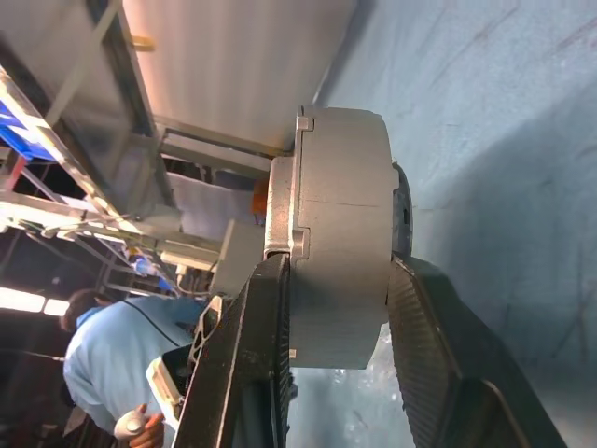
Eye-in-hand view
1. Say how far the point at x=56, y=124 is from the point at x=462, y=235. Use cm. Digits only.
61.9
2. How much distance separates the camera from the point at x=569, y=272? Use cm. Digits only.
10.4
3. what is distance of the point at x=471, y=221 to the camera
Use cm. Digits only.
15.5
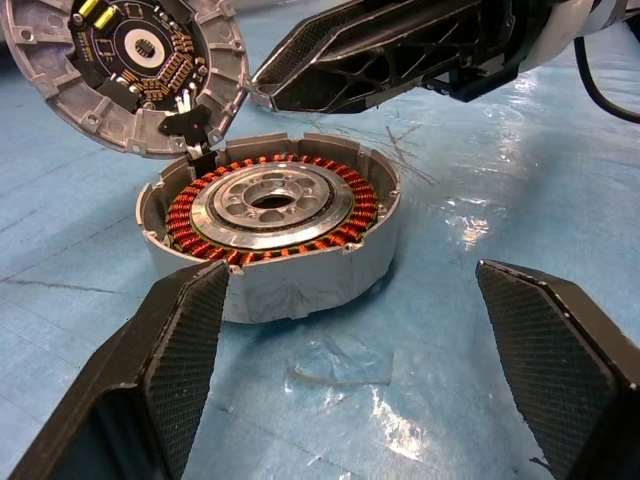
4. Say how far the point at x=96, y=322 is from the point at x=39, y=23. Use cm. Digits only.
10.5
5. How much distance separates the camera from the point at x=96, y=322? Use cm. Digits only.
13.8
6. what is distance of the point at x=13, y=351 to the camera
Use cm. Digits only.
12.9
